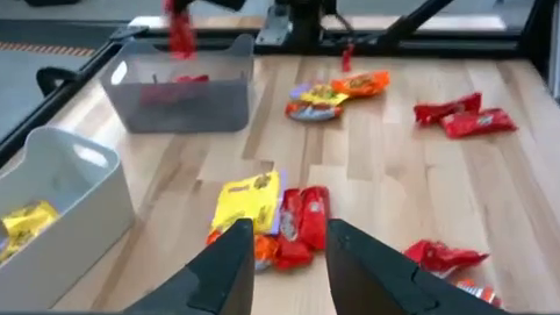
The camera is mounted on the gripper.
Input: Camera-to-point <105, 269> range? Give it in cm. Leave out the unit.
Output: 35.4
Input: How far away does point <45, 277> sit from the point where this was shot? Give it in cm. Leave out the unit.
Output: 30.4
Input: Tell me the distance between the camera and point <426, 230>. Give it in cm. Leave out the unit.
Output: 37.7
Input: What's the distance to point <501, 88> from the camera position? Give it in cm. Leave out the unit.
Output: 56.6
Input: What's the camera's distance to point <157, 8>? Give it in cm. Leave out the unit.
Output: 339.5
Input: What depth does the camera see point <31, 44> at? Give it in cm. Leave out the unit.
Output: 295.6
Input: Under 410 cm from the camera, point <99, 38>? Answer yes or no.
Output: Yes.
